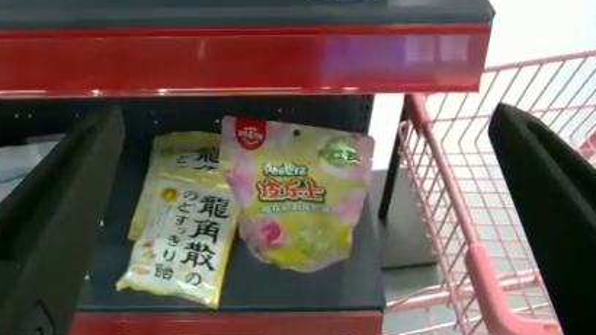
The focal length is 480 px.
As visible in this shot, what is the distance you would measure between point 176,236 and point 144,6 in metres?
0.401

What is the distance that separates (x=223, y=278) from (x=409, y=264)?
669 millimetres

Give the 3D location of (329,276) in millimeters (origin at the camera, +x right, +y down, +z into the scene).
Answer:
(38, 139, 624)

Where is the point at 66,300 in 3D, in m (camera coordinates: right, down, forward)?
(-0.044, 0.025, 0.088)

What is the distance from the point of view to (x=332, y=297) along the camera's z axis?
60.8 cm

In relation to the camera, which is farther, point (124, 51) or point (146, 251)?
point (146, 251)

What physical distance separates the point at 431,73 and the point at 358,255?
0.395 metres

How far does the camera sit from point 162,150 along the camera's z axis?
716 millimetres

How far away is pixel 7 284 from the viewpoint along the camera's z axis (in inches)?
2.75

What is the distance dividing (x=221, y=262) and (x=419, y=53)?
41.6 centimetres

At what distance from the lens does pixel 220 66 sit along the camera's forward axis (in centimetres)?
27.6

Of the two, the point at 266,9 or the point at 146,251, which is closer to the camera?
the point at 266,9

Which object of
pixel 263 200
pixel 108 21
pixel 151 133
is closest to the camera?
pixel 108 21

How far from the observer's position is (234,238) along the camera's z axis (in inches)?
25.53

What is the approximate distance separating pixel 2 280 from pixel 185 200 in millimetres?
595

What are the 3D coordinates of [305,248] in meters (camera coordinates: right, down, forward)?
(0.008, 0.099, 0.596)

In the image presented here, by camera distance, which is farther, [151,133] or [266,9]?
[151,133]

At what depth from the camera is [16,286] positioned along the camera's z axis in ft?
0.231

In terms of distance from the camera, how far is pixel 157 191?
65.8 cm

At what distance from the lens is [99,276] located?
60.6 centimetres

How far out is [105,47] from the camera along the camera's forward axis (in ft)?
0.878

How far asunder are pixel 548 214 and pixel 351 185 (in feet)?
1.395

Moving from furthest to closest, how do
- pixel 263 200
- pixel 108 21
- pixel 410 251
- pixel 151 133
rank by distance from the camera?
pixel 410 251 > pixel 151 133 > pixel 263 200 > pixel 108 21
